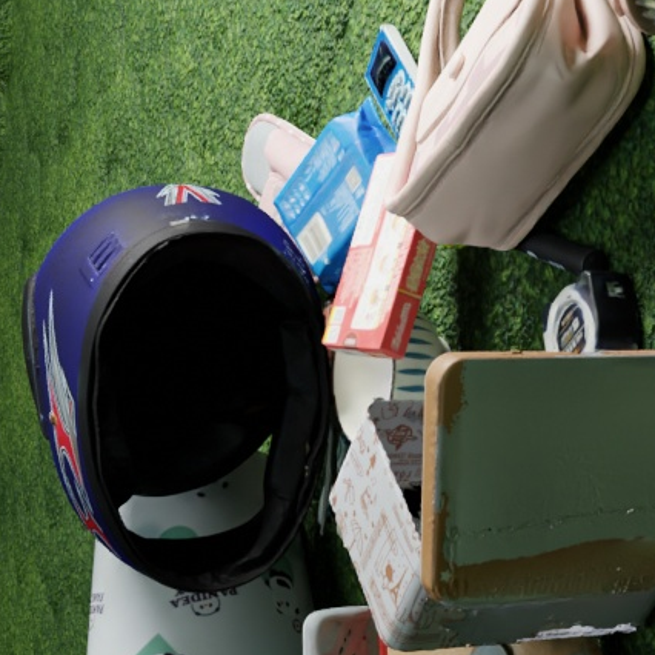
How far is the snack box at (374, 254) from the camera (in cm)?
102.2
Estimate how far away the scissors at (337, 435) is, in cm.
120.8
